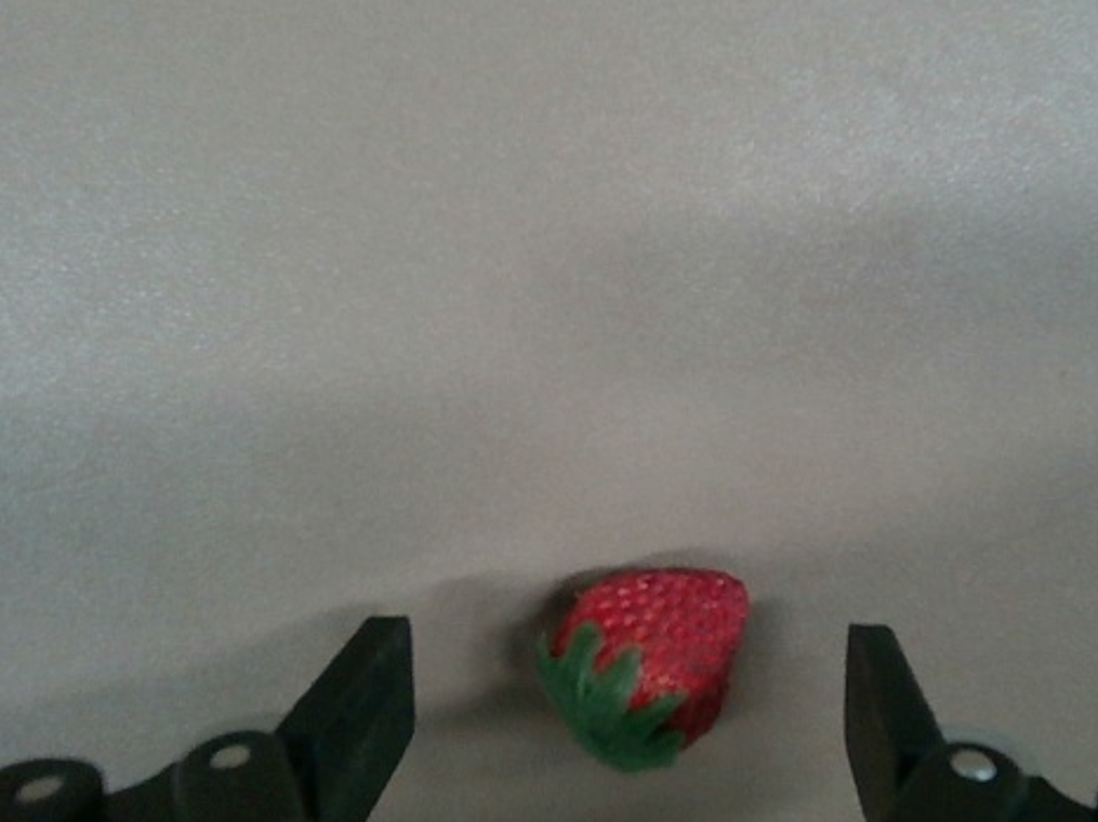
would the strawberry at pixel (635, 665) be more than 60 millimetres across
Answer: No
